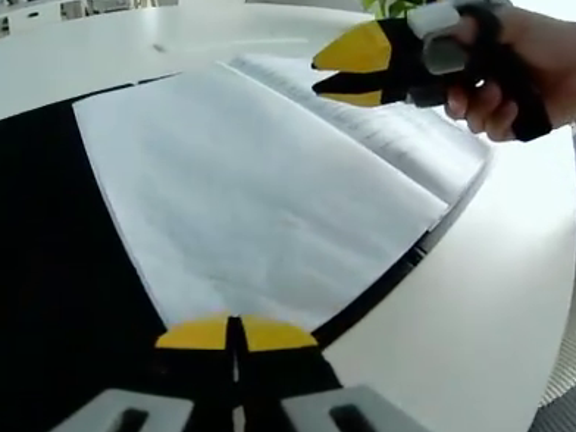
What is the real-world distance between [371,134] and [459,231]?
0.365 feet

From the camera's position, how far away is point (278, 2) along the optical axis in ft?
9.285

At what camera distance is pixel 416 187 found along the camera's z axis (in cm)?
21.2

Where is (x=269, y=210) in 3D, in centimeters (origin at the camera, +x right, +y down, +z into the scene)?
(-1.1, -0.3, 17.9)

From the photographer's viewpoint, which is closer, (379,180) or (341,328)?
(341,328)

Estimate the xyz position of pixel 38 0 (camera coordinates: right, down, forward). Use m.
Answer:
(-2.006, -1.747, 1.447)

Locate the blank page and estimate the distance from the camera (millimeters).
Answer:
(231, 190), 186 millimeters

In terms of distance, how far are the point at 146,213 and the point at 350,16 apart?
1258mm

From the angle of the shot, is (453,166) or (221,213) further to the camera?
(453,166)

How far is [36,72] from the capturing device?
300mm

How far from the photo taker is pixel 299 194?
192 mm

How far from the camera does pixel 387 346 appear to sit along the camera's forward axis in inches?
5.25

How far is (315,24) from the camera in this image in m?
0.751

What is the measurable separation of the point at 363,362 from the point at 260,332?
0.195ft

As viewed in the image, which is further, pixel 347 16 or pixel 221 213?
pixel 347 16

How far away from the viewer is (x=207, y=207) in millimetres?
173

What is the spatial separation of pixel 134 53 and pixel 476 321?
0.510m

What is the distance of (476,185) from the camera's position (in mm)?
249
